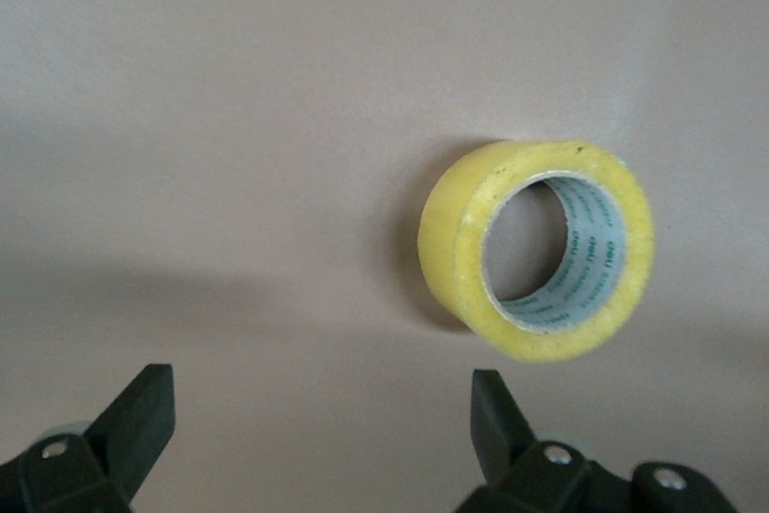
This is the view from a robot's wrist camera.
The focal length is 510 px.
How should I move — left/right, up/down — so the gripper aims at the tape roll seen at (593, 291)?
13.0 cm right and 1.1 cm up.
